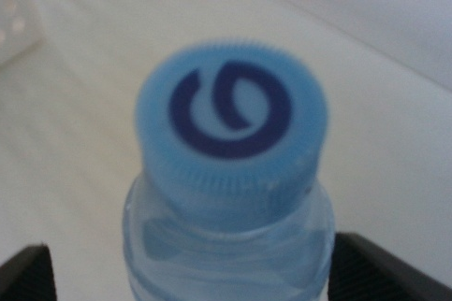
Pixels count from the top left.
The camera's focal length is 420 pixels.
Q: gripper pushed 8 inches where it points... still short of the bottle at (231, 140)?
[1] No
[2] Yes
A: [1]
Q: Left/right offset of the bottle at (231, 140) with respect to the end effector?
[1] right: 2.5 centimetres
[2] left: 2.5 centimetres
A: [1]
